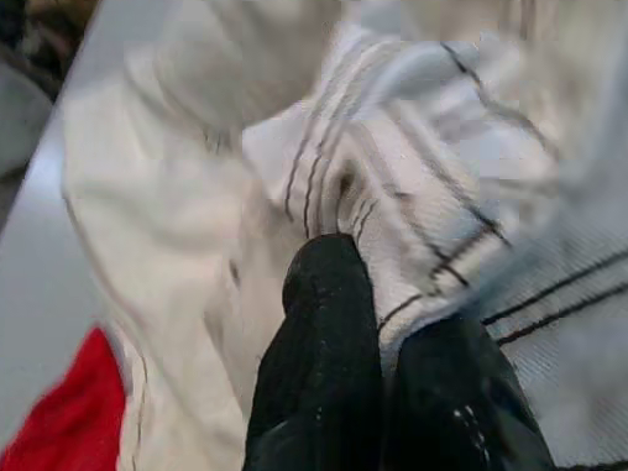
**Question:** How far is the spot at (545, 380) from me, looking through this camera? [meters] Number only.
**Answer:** 0.085

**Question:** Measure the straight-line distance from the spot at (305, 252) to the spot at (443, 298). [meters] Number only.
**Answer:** 0.021

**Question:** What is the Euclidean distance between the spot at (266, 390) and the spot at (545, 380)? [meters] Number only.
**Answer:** 0.051

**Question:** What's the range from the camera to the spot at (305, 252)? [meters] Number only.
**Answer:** 0.075

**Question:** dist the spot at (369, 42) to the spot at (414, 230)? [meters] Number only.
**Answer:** 0.060

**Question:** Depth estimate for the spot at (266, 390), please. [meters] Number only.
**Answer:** 0.062

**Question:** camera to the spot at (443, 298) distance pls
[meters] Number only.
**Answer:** 0.067

